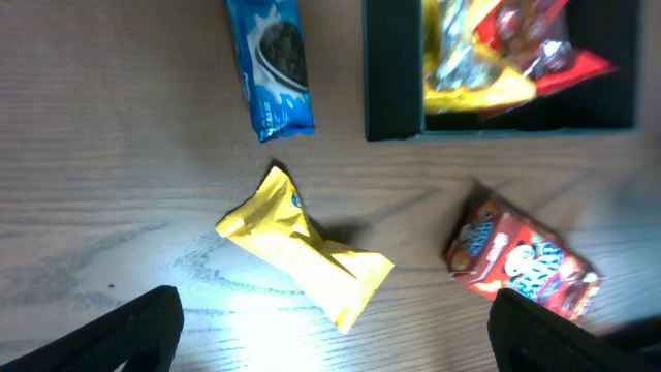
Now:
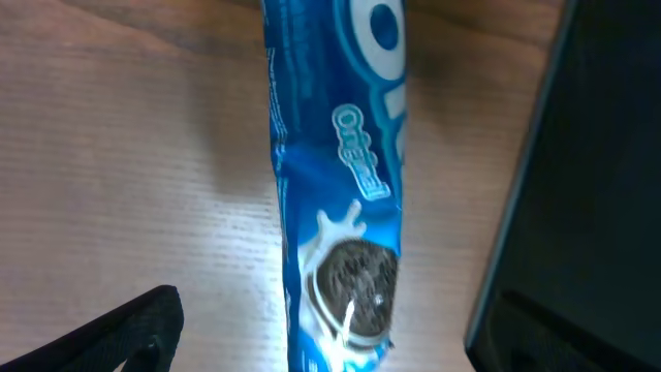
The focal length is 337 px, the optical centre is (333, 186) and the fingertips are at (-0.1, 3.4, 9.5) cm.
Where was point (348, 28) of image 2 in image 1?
out of view
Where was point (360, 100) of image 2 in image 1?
out of view
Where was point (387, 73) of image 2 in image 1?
out of view
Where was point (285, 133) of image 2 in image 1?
out of view
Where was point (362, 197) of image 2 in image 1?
[275, 2]
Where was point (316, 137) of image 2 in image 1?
out of view
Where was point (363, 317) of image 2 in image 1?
[289, 68]
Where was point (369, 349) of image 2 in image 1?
[298, 91]
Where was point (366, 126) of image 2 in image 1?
out of view
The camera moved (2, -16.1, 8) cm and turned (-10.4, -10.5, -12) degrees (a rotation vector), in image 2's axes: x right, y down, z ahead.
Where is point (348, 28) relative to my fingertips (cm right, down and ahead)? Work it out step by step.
In image 1: out of view, so can't triangulate
Depth ≈ 8.9 cm
Right of the camera = (x - centre x) × depth / focal length = (348 - 333) × 8.9 / 337 = 0.4 cm
Down from the camera = (y - centre y) × depth / focal length = (28 - 186) × 8.9 / 337 = -4.2 cm
Offset = (right, down, depth) - fingertips = (0.4, -4.2, 8.9) - (-0.1, 3.4, 9.5) = (0.5, -7.6, -0.6) cm
Between the fingers? no
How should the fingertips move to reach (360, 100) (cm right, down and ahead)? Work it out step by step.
In image 1: out of view, so can't triangulate
Depth ≈ 9.5 cm
Right of the camera = (x - centre x) × depth / focal length = (360 - 333) × 9.5 / 337 = 0.8 cm
Down from the camera = (y - centre y) × depth / focal length = (100 - 186) × 9.5 / 337 = -2.4 cm
Offset = (right, down, depth) - fingertips = (0.8, -2.4, 9.5) - (-0.1, 3.4, 9.5) = (0.9, -5.8, 0.0) cm
Between the fingers? no
